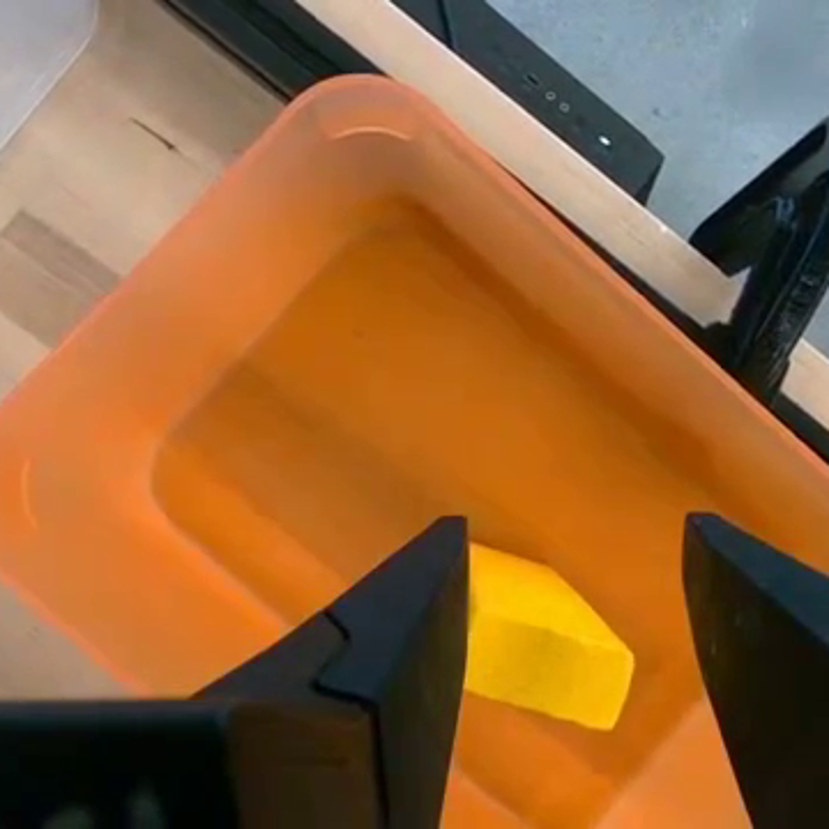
**Question:** If you stood in front of the camera, facing it, which way, right or left, would you turn your head to look straight at the yellow block at (549, 655)?
**Answer:** left

**Question:** If the yellow block at (549, 655) were pushed directly away from the centre of the photo, which way would it move in the image, left or right?
**Answer:** right

